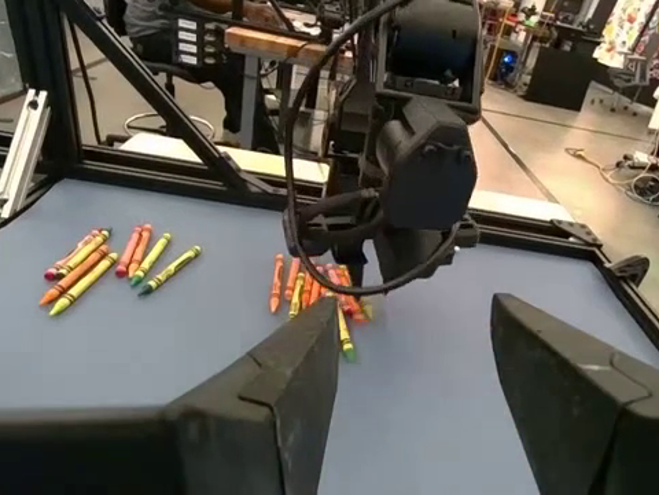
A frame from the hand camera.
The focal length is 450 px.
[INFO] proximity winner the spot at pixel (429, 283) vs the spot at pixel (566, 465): The spot at pixel (566, 465)
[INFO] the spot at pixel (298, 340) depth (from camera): 8.0 centimeters
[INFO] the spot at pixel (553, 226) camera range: 64.4 centimeters
